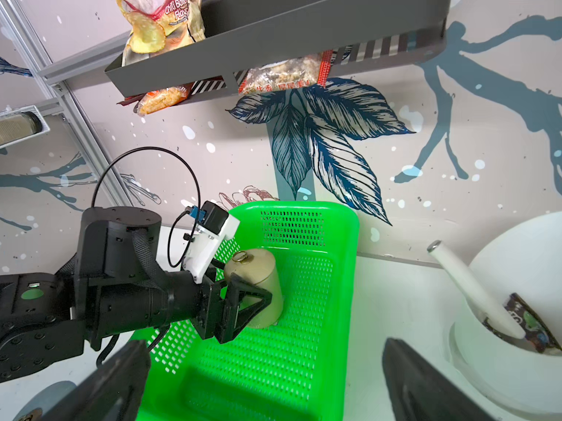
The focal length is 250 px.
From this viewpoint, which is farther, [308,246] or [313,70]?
[308,246]

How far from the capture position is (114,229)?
217 millimetres

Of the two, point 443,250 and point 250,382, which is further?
point 250,382

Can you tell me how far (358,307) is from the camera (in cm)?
40.5

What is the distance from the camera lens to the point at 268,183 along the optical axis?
549 millimetres

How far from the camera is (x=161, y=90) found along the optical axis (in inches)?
12.10

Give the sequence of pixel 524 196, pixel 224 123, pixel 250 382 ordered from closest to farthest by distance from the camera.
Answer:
1. pixel 250 382
2. pixel 524 196
3. pixel 224 123

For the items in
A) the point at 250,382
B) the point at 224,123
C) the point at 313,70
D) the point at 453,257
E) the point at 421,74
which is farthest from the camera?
the point at 224,123

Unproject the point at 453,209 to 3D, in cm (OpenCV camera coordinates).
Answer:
(28.6, -0.2, 43.6)

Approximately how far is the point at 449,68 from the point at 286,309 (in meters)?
0.401

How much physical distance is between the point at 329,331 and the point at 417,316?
13.0cm

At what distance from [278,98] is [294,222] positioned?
8.65 inches

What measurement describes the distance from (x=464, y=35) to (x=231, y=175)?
0.443 m

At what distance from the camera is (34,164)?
56.8 centimetres

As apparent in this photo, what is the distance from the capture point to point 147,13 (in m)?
0.304

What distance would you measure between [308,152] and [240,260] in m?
0.235

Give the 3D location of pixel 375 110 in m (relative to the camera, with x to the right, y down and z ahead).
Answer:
(0.148, -0.147, 0.405)

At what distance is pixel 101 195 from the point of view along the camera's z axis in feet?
2.343

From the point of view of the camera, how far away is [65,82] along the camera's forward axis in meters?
0.589

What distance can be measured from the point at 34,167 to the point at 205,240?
595 millimetres

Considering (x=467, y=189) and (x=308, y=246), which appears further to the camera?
(x=308, y=246)

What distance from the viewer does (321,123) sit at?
0.443 m

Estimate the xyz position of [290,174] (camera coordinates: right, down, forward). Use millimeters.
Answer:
(17, -69, 519)
